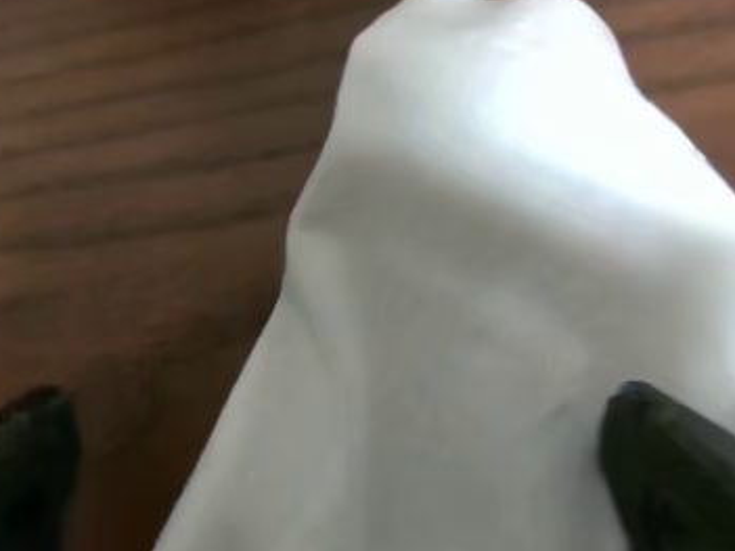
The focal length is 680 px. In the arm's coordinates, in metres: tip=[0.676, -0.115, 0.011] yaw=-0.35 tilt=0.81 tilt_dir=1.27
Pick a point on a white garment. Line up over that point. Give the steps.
White garment: pixel (535, 262)
Where the gripper would land: (338, 420)
Offset right in the picture ≈ 0.030 m
Offset up in the picture ≈ 0.023 m
Picture right, in the arm's axes = (cos(yaw), sin(yaw)) = (cos(-0.35), sin(-0.35)) = (0.939, -0.343)
Picture up, in the arm's axes = (-sin(yaw), cos(yaw)) = (0.343, 0.939)
Move = offset right · picture right + offset up · picture up = 0.030 · (0.939, -0.343) + 0.023 · (0.343, 0.939) = (0.036, 0.011) m
Target = tip + move = (0.676, -0.115) + (0.036, 0.011) = (0.712, -0.104) m
Length of the move = √(0.036² + 0.011²) = 0.038 m
Lined up already (within 0.02 m)? 0.038 ≥ 0.02, so no
